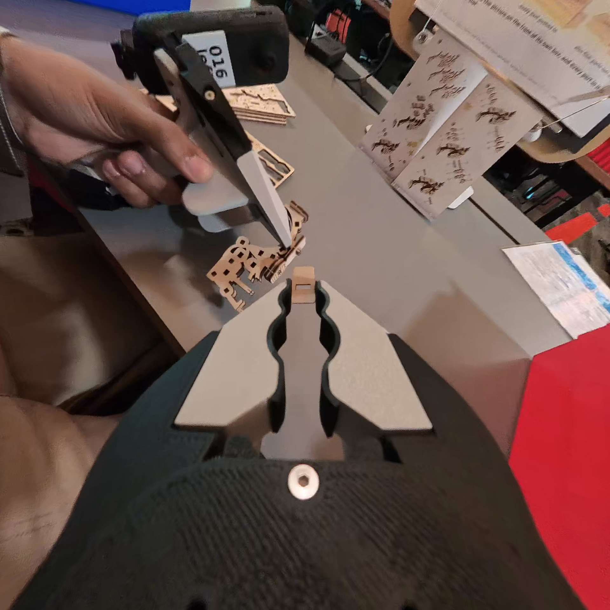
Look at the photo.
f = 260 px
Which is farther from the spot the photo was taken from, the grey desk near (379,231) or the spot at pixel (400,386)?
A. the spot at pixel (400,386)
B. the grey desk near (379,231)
B. the grey desk near (379,231)
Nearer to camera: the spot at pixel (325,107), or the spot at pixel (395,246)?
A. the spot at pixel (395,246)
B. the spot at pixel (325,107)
A. the spot at pixel (395,246)
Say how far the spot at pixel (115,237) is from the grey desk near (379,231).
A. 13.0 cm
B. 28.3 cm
B. 28.3 cm
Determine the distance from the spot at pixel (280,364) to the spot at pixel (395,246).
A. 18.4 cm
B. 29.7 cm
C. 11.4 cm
B. 29.7 cm
